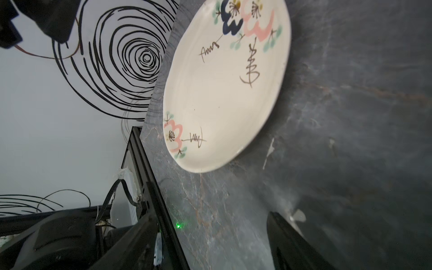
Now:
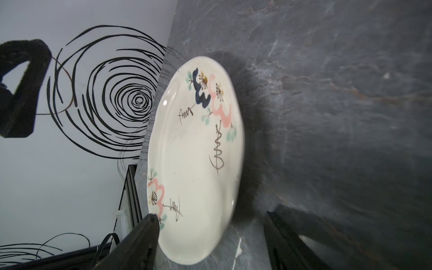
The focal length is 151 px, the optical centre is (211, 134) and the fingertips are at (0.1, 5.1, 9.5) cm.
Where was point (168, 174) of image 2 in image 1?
[187, 113]
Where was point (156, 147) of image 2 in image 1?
[173, 91]
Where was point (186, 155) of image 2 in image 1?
[209, 89]
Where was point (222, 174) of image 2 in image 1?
[257, 84]
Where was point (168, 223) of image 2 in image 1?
[189, 152]
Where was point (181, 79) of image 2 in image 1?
[207, 15]
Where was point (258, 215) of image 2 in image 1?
[294, 111]
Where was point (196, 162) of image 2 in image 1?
[223, 89]
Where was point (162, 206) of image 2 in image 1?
[181, 141]
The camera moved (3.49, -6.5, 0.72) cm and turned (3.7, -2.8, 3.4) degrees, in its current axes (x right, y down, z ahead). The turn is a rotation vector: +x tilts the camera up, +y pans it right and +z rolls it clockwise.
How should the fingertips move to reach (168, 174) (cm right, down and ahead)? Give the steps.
Match in image 1: (187, 113)
Lens distortion: small, but non-square pixels can throw off triangulation
Depth by eye ≈ 21.1 cm
Right of the camera ≈ -6.0 cm
Down from the camera ≈ 5.2 cm
From the fingertips = (right, down, depth) - fingertips = (-6.0, 5.2, 21.1) - (0.1, 5.1, 9.5) = (-6.1, 0.1, 11.6) cm
Would closing now pinch that exact spot? no
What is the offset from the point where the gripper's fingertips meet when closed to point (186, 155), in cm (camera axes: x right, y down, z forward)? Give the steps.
Match in image 1: (209, 89)
Lens distortion: small, but non-square pixels can throw off triangulation
Depth by eye ≈ 18.0 cm
Right of the camera ≈ -3.0 cm
Down from the camera ≈ 2.3 cm
From the fingertips = (right, down, depth) - fingertips = (-3.0, 2.3, 18.0) - (0.1, 5.1, 9.5) = (-3.1, -2.8, 8.5) cm
Would closing now pinch that exact spot? no
